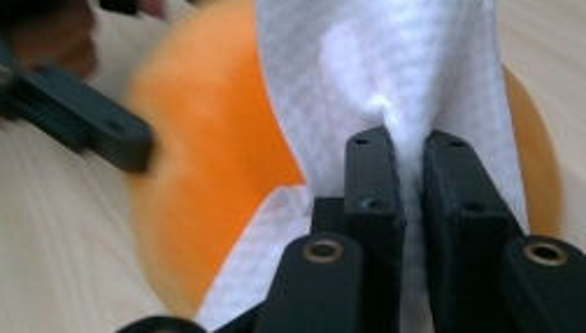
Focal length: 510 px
The camera is separated from the sheet @ column 384, row 29 by 4.2 inches.
From the lens, point column 175, row 101 is about 5.2 inches away.
From where the picture was taken, point column 377, row 129 is about 4.2 inches away.
